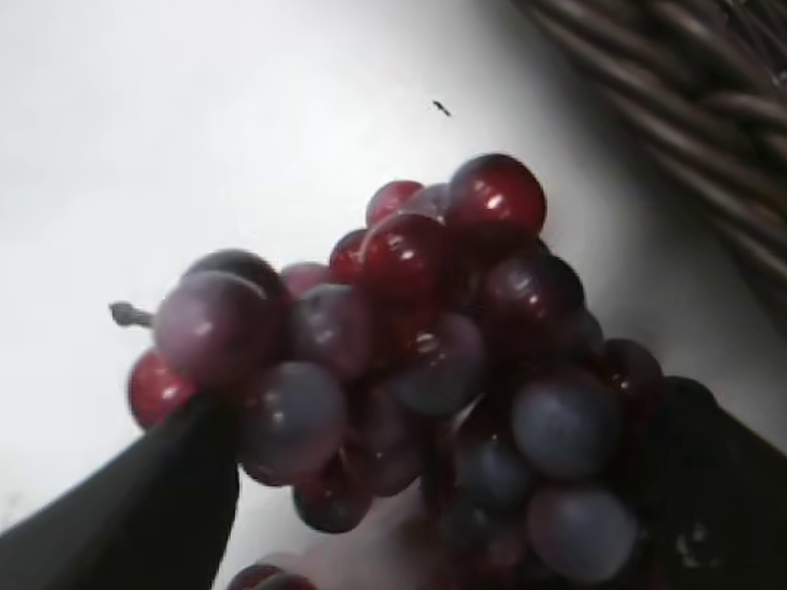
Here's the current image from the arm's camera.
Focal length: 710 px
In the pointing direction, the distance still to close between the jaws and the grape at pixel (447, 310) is 1.5 cm.
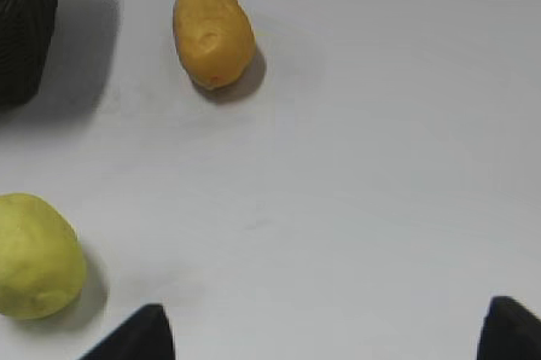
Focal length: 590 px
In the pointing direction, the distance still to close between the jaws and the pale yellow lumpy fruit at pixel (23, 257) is 18.8 cm.
